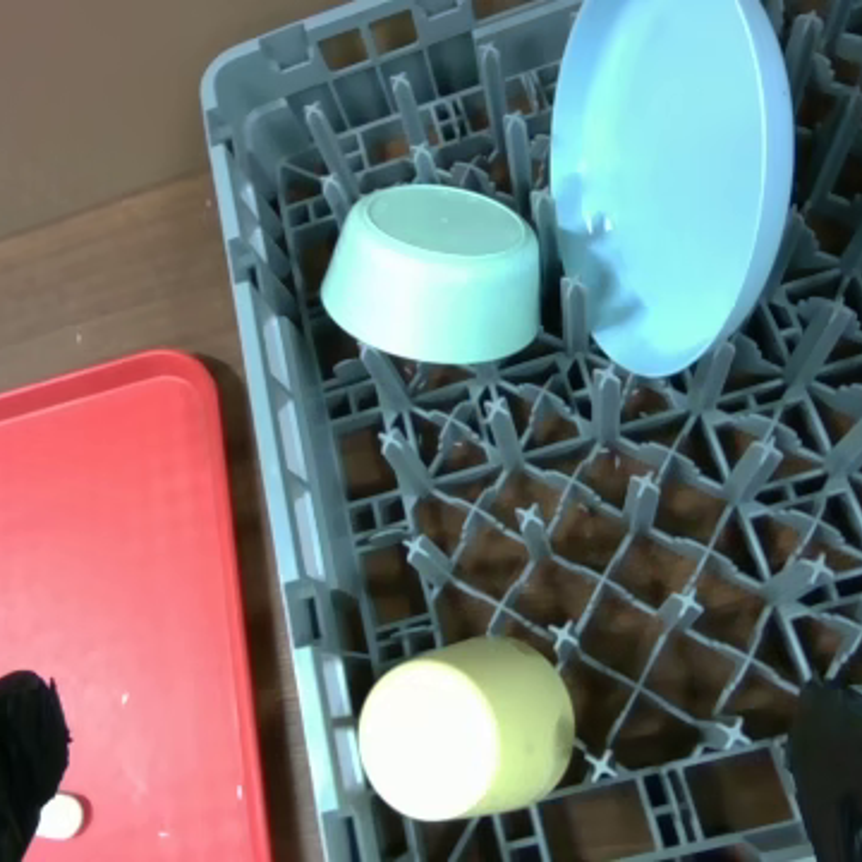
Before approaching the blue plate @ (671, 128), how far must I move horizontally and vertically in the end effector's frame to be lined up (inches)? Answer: Move the gripper 4.4in right and 2.0in up.
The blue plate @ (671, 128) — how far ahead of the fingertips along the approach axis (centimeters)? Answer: About 30.8cm.
